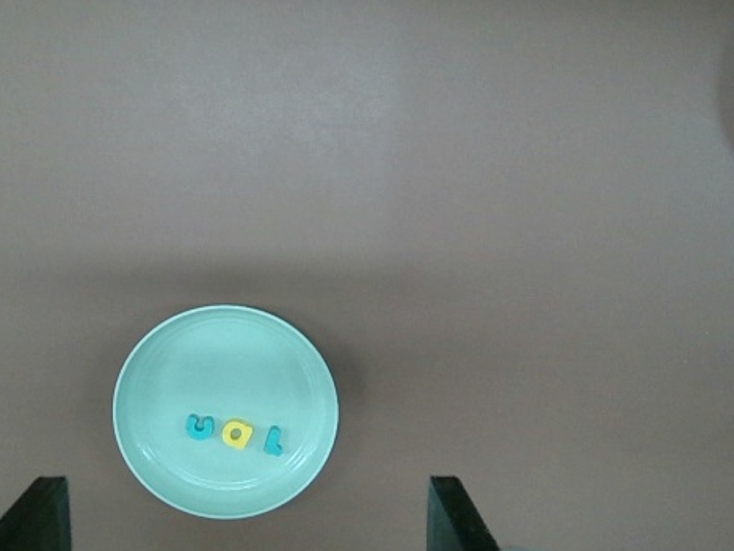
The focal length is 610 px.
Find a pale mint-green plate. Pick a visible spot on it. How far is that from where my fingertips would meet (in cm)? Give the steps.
Where the fingertips would meet: at (250, 489), depth ≈ 16.4 cm
Pale mint-green plate: at (218, 366), depth ≈ 55.0 cm
Forward = object depth − fingertip depth = 55.0 − 16.4 = 38.6 cm
Right of the fingertips ≈ -5.3 cm
Down from the fingertips ≈ 3.4 cm
Straight-line distance = √(forward² + right² + down²) = √(38.6² + (-5.3)² + 3.4²) = 39.1 cm
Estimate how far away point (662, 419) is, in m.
0.576
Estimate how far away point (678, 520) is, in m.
0.592
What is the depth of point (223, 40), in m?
0.515
